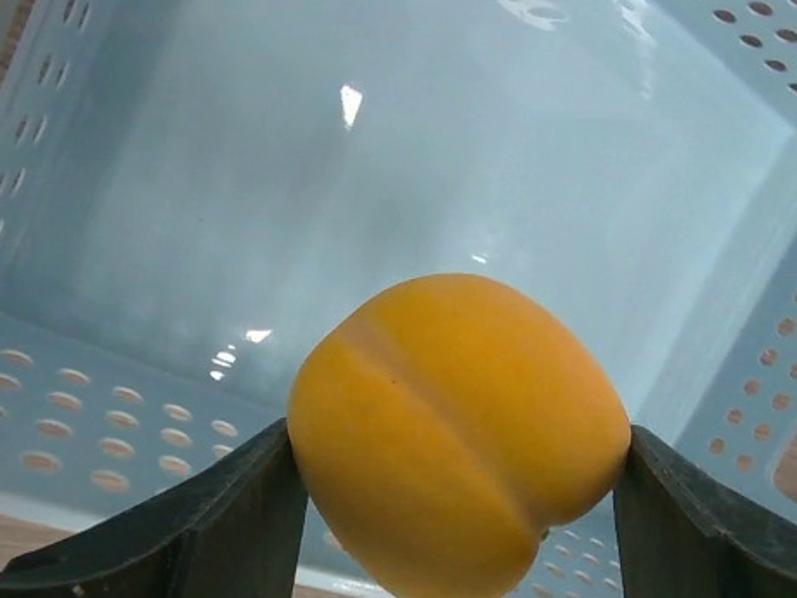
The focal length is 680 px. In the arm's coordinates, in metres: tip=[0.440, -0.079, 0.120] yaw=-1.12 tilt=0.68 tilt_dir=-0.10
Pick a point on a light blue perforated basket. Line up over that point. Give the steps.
Light blue perforated basket: pixel (728, 149)
Going straight down, the gripper lands at: (345, 327)
Offset right in the picture ≈ 0.157 m
Offset up in the picture ≈ 0.061 m
Picture right, in the arm's axes = (cos(yaw), sin(yaw)) = (cos(-1.12), sin(-1.12)) = (0.436, -0.900)
Picture up, in the arm's axes = (-sin(yaw), cos(yaw)) = (0.900, 0.436)
Move = offset right * picture right + offset up * picture up = 0.157 * (0.436, -0.900) + 0.061 * (0.900, 0.436) = (0.123, -0.115) m
Goal = tip + move = (0.440, -0.079) + (0.123, -0.115) = (0.563, -0.194) m
Length of the move = sqrt(0.123^2 + (-0.115)^2) = 0.168 m
Lined up before the move (within 0.02 m)? 0.168 >= 0.02, so no
